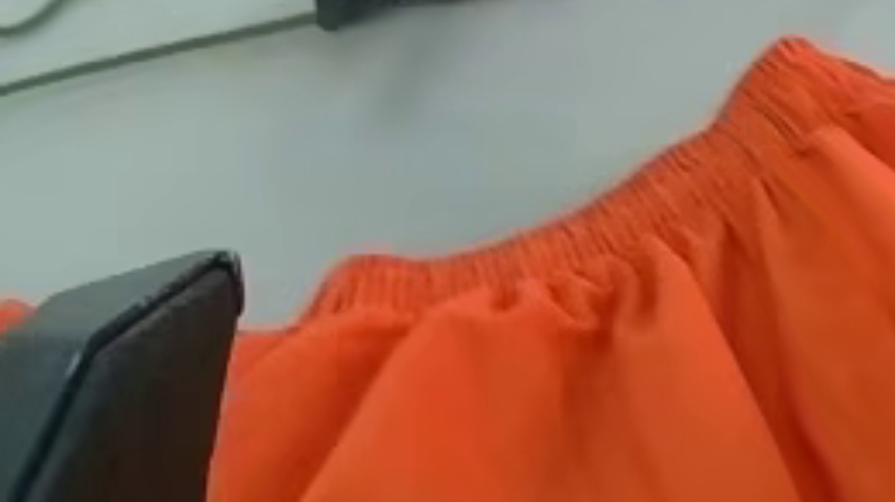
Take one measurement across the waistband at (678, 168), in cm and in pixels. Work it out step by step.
Real size ≈ 12.1 cm
Edges: (401, 309), (868, 72)
Size in pixels = sqrt((868 - 401)^2 + (309 - 72)^2) = 524 px
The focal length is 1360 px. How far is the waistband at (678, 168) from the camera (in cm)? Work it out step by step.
Depth = focal length * real size / size in pixels = 1360 * 12.1 / 524 = 31.4 cm
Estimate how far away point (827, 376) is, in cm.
25.3
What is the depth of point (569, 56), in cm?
39.3
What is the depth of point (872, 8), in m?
0.36
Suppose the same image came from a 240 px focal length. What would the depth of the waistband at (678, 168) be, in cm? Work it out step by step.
Depth = focal length * real size / size in pixels = 240 * 12.1 / 524 = 5.5 cm
